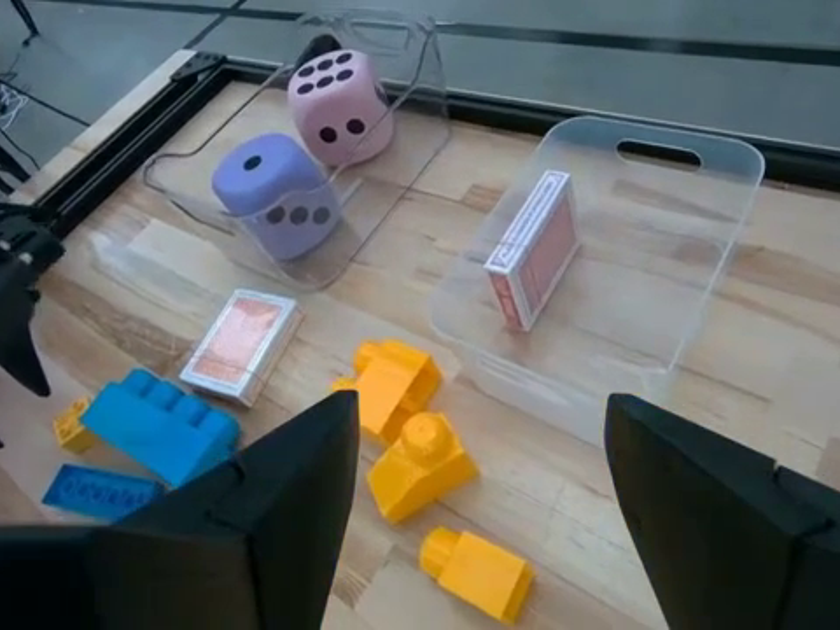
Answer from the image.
Operator: If you read the photo like a line of English text, does the purple die seen at (273, 189) come before or after the middle?
[1] before
[2] after
Robot: 1
Operator: Sorting the image centre and the purple die seen at (273, 189) by x ascending, which comes first, the centre or the object?
[1] the centre
[2] the object
Robot: 2
